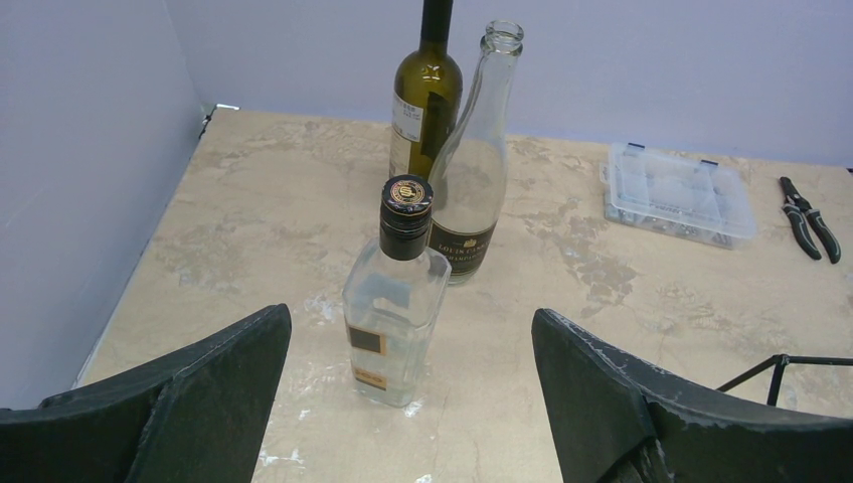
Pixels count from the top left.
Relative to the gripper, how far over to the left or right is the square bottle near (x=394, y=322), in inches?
0.7 in left, approximately.
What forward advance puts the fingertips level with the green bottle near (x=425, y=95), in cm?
Approx. 33.4 cm.
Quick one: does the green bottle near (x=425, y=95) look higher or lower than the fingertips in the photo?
In the photo, the green bottle near (x=425, y=95) appears higher than the fingertips.
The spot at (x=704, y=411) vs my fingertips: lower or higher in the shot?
In the shot, the spot at (x=704, y=411) appears lower than the fingertips.
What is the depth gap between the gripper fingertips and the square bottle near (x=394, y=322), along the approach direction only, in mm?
About 78 mm.
